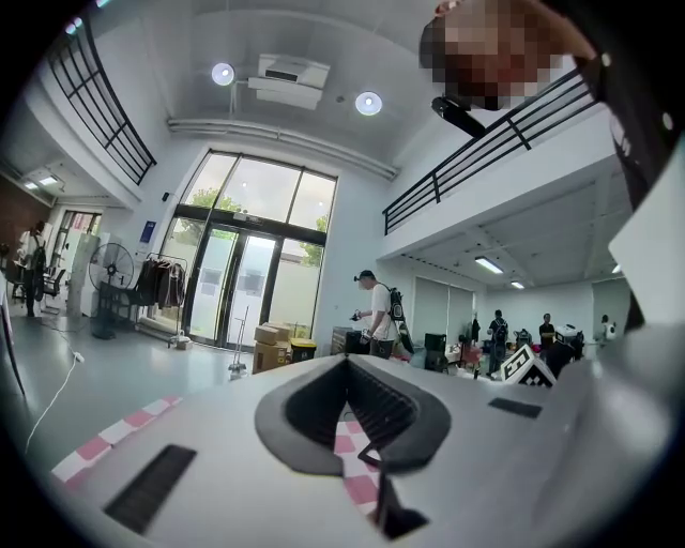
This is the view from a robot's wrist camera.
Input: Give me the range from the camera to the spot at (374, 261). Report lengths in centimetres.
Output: It's 364.4 cm away.
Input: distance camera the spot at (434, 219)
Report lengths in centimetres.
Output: That's 219.3 cm.
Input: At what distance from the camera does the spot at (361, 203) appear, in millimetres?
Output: Around 3789 mm.
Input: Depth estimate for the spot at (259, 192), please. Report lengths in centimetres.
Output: 326.9 cm from the camera.
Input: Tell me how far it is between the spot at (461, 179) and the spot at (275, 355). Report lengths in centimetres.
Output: 387.2 cm
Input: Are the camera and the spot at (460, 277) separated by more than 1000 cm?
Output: nope
